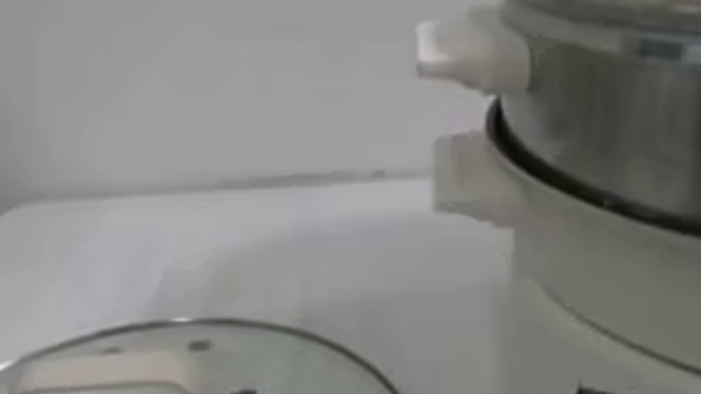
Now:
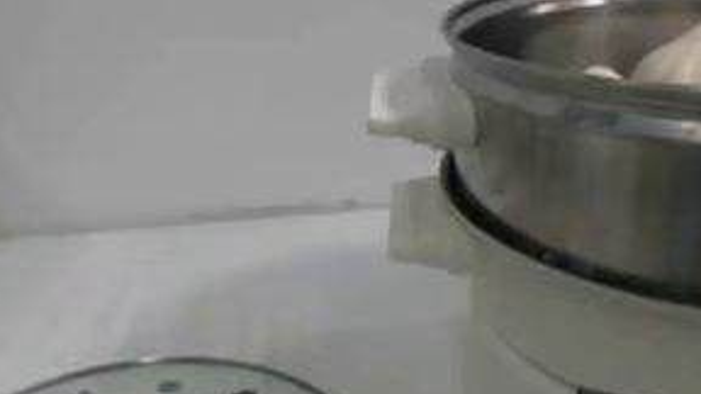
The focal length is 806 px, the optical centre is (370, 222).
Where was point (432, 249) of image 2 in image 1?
[478, 201]
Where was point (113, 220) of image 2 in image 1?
[139, 184]
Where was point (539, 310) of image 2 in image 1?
[592, 260]
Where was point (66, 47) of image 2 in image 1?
[96, 7]
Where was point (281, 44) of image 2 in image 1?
[313, 7]
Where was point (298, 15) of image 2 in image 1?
out of view
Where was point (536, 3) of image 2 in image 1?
out of view
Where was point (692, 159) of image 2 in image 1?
out of view
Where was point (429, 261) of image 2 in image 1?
[475, 212]
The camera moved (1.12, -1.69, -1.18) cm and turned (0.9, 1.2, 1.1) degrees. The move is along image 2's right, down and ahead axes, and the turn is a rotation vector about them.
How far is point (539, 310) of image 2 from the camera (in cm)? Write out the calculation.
In image 1: (592, 260)
Lens distortion: small
Corrected for the turn = (592, 260) rotated by (-0.9, -1.2, -1.1) degrees = (575, 268)
Parallax in y = 268 - 310 = -42 px
Pixels from centre = 268 - 222 = 46 px
Depth = (focal length · move down - pixels from centre · move ahead) / parallax = (806 · (-1.69) - 46 · (-1.18)) / (-42) = (-1362.14 - (-54.28)) / (-42) = -1307.86 / (-42) = 31.1 cm
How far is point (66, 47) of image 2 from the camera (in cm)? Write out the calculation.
In image 1: (96, 7)
Lens distortion: small
Corrected for the turn = (96, 7) rotated by (-0.9, -1.2, -1.1) degrees = (74, 24)
Parallax in y = 24 - 47 = -23 px
Pixels from centre = 24 - 222 = -198 px
Depth = (focal length · move down - pixels from centre · move ahead) / parallax = (806 · (-1.69) - (-198) · (-1.18)) / (-23) = (-1362.14 - 233.64) / (-23) = -1595.78 / (-23) = 69.4 cm
